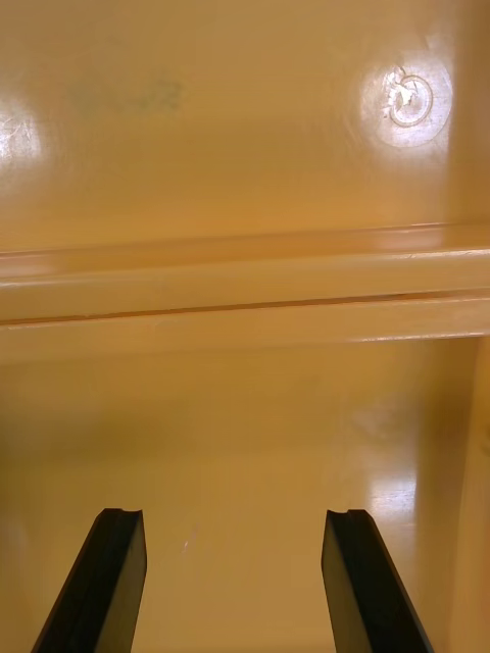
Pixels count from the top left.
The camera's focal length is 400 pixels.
Straight-line distance, the bin floor located at 245,429 to pixel 185,371: 1.8 in.
The depth of the adjoining bin rims located at 245,291 is 5.5 in.
Along the camera's viewing axis, the bin floor located at 245,429 is 8.8 in out.
How much farther pixel 185,371 is than pixel 158,93 from the camera: 1.4 in.
Seen from the camera, pixel 333,245 lies at a depth of 6.5 in.
The estimated depth of pixel 436,636 from the camera is 10.5 in.
